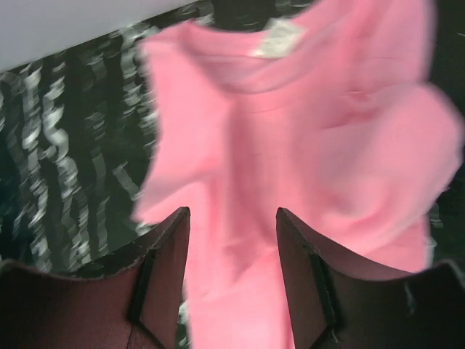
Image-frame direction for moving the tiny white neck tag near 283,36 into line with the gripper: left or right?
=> Left
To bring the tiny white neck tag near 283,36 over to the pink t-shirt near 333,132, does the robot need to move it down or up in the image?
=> Down
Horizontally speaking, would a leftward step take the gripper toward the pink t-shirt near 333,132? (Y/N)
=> N
